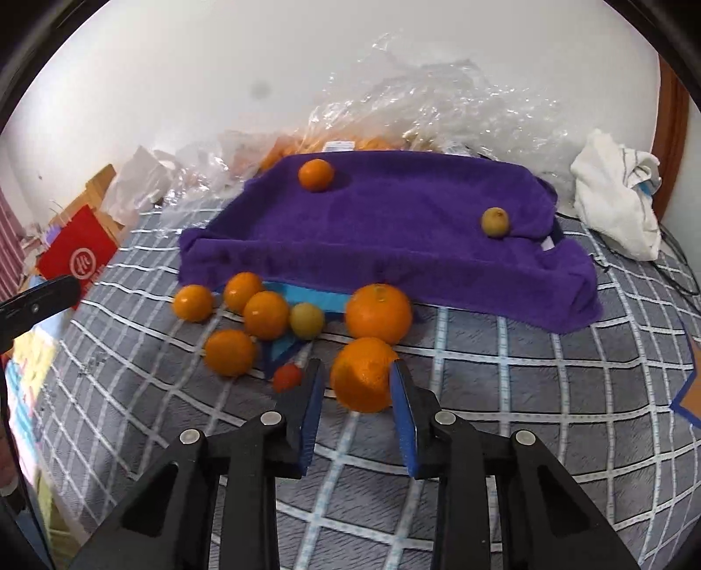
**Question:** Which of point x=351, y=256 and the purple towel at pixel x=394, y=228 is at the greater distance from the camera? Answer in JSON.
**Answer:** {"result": "purple towel at pixel x=394, y=228"}

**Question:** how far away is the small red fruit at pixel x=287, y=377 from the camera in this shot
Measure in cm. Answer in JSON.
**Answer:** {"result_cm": 14.0}

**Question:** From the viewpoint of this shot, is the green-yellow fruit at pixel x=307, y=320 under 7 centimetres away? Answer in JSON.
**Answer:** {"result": false}

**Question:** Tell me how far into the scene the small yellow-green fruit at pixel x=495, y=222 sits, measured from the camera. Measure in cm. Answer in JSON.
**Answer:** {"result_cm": 20.7}

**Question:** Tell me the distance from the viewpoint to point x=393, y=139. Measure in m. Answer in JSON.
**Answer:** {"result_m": 0.365}

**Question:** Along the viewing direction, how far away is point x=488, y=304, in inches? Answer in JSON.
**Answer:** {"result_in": 6.6}

